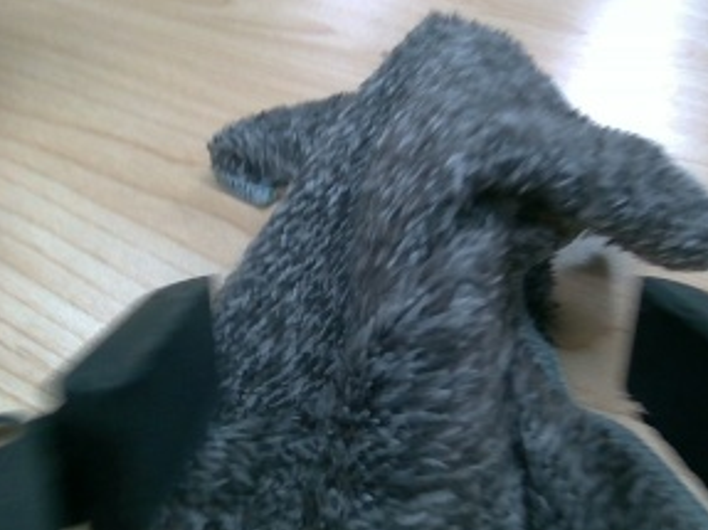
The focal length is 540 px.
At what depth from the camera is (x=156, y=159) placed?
17.6cm

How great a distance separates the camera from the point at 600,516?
0.267 ft

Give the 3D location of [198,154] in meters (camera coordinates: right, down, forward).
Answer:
(-0.050, -0.036, 0.177)

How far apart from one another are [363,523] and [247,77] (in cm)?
17.2

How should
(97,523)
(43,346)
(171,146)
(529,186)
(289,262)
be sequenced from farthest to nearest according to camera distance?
(171,146) → (43,346) → (289,262) → (529,186) → (97,523)

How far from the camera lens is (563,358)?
0.444 ft

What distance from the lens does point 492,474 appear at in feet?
0.252

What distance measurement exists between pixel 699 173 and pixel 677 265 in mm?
108

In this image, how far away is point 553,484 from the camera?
8.4 cm

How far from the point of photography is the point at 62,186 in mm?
166

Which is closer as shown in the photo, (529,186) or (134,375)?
(134,375)

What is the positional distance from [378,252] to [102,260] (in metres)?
0.094

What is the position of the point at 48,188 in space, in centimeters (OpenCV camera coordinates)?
(-9.2, -2.3, 16.6)

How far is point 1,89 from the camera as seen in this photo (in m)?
0.194

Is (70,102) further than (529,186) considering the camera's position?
Yes

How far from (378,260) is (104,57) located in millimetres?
173

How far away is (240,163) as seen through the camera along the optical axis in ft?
0.532
